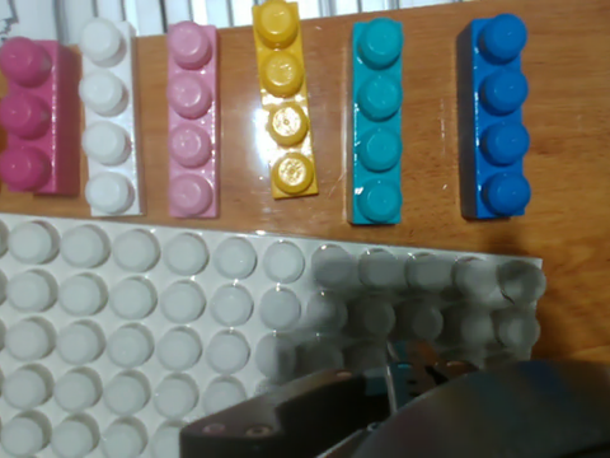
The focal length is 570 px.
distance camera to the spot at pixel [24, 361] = 0.38 m
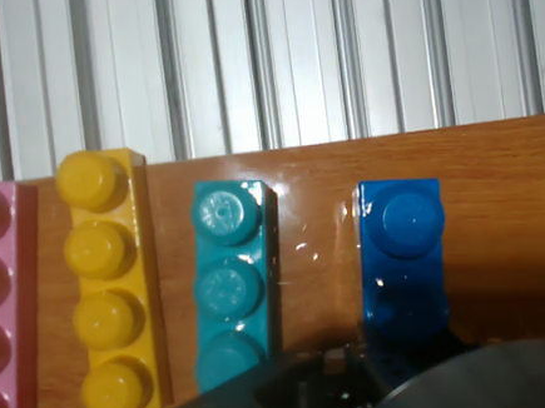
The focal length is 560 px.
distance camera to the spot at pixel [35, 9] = 0.31 m
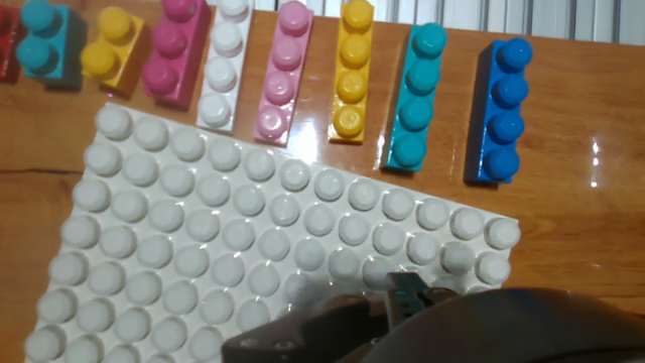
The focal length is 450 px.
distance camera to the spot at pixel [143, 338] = 0.39 m
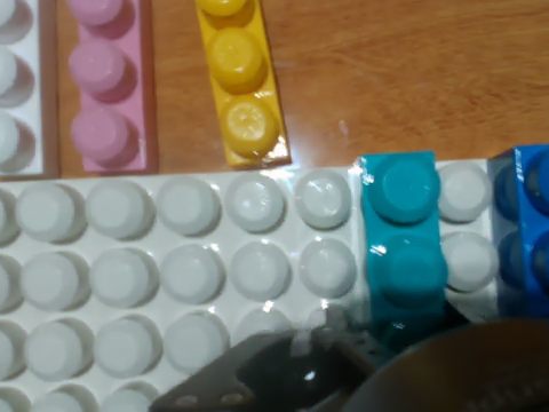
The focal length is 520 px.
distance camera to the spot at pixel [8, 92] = 0.25 m
